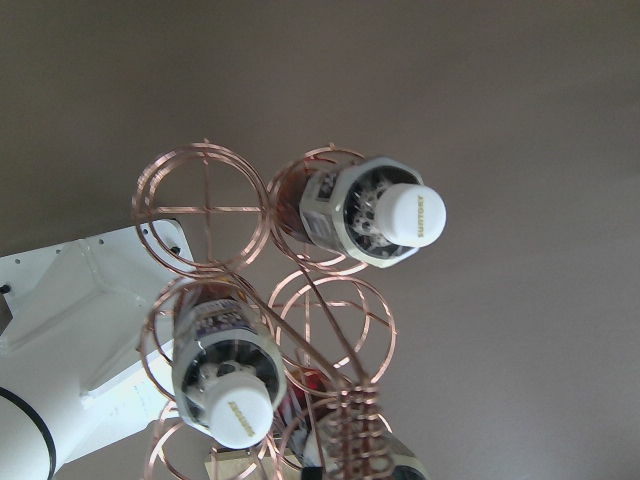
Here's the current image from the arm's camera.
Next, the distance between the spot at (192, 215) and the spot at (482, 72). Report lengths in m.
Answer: approx. 0.367 m
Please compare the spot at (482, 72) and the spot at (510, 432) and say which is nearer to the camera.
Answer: the spot at (482, 72)
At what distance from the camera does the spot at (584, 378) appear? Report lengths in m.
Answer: approx. 0.570 m
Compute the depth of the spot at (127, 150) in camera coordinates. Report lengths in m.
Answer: approx. 0.554 m
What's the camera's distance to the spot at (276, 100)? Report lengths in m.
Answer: approx. 0.520 m
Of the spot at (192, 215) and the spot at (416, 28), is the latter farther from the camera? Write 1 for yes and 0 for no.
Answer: 0
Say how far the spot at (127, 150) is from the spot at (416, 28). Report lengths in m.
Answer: approx. 0.356 m
